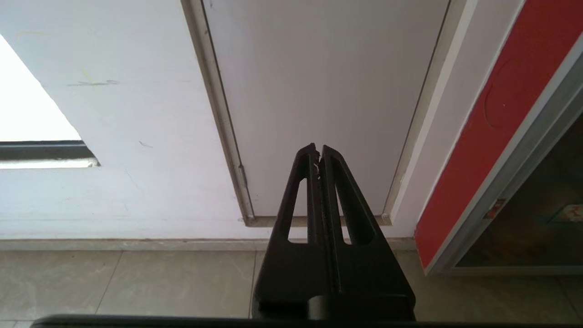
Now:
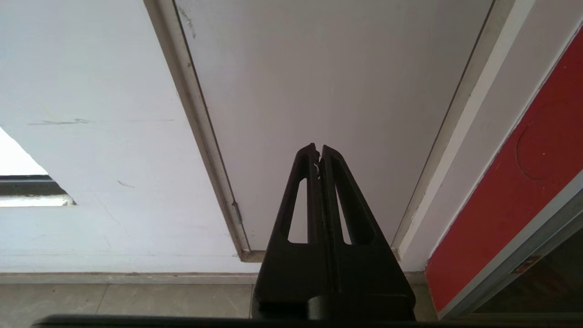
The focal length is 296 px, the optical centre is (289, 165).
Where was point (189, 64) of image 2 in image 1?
[206, 32]
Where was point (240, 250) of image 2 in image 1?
[245, 216]
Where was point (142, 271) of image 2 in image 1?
[155, 238]
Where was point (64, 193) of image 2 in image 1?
[90, 155]
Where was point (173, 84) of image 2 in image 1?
[193, 47]
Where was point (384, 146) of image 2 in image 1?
[373, 108]
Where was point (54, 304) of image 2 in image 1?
[74, 267]
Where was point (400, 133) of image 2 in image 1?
[386, 96]
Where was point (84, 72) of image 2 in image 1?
[119, 36]
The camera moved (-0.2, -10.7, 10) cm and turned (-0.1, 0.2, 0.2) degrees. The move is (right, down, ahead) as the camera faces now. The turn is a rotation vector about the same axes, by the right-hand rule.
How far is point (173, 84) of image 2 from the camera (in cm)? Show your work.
Same point in image 1: (193, 47)
Lens distortion: small
Corrected for the turn = (193, 47) rotated by (0.1, -0.2, -0.2) degrees = (191, 47)
Parallax in y = 47 - 84 = -37 px
Pixels from centre = 47 - 165 = -118 px
Depth = (focal length · move down - pixels from centre · move ahead) / parallax = (296 · (-10.7) - (-118) · 10) / (-37) = (-3167.2 - (-1180)) / (-37) = -1987.2 / (-37) = 53.7 cm
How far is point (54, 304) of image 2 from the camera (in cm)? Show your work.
Same point in image 1: (74, 267)
Lens distortion: small
Corrected for the turn = (74, 267) rotated by (0.1, -0.2, -0.2) degrees = (73, 267)
Parallax in y = 267 - 304 = -37 px
Pixels from centre = 267 - 165 = 102 px
Depth = (focal length · move down - pixels from centre · move ahead) / parallax = (296 · (-10.7) - 102 · 10) / (-37) = (-3167.2 - 1020) / (-37) = -4187.2 / (-37) = 113.2 cm
